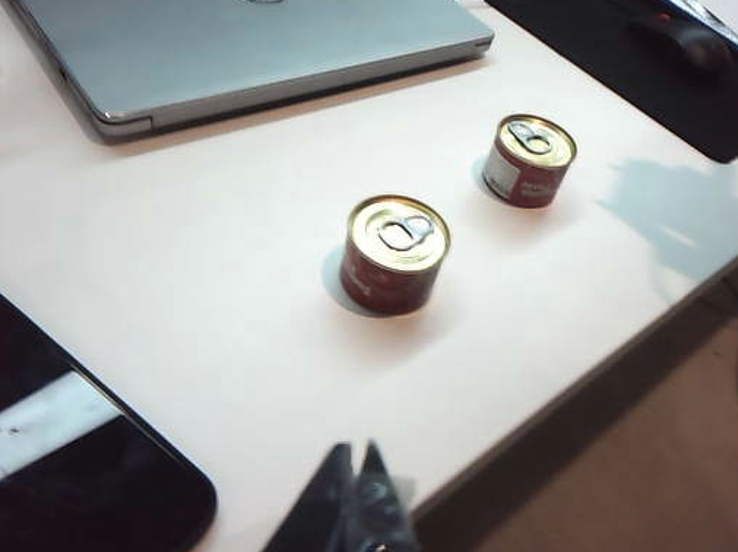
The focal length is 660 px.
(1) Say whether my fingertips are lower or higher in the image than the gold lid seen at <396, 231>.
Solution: lower
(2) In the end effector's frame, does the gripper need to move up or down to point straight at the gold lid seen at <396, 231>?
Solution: down
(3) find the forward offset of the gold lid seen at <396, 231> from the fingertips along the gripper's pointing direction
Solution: 227 millimetres
